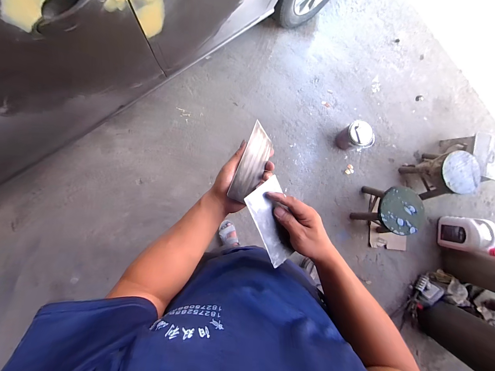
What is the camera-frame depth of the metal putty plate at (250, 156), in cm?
37.3
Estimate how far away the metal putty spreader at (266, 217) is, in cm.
35.3
